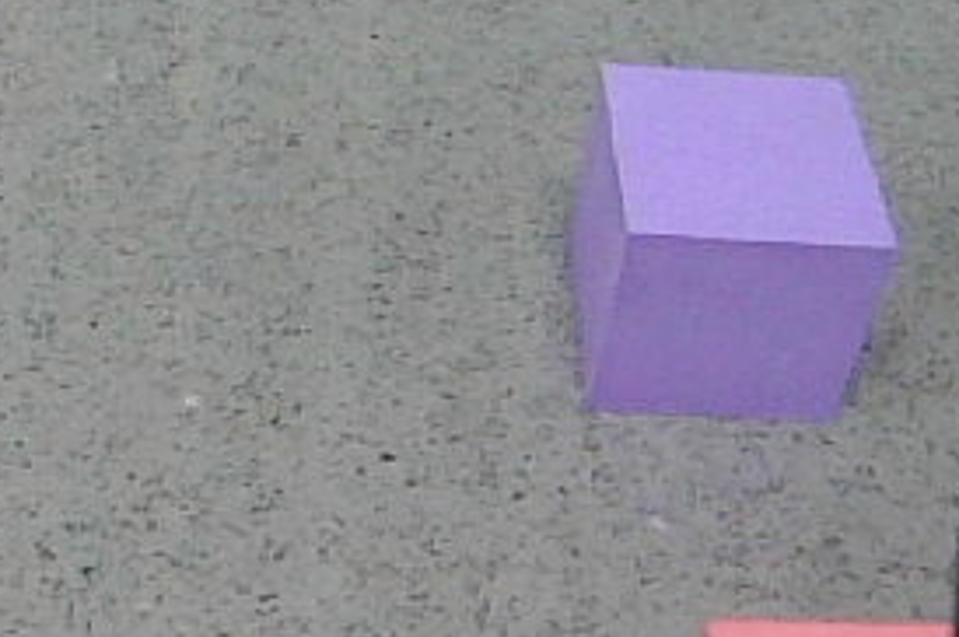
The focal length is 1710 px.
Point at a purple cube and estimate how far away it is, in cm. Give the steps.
Position in the image: (733, 246)
Edges: (722, 413), (743, 74)
Size in the image = √((743 - 722)² + (413 - 74)²) = 340 px
Physical size ≈ 8.2 cm
Depth = focal length × physical size / size in the image = 1710 × 8.2 / 340 = 41.2 cm
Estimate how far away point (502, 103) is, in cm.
50.1
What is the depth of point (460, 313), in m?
0.43
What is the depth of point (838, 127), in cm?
40.9
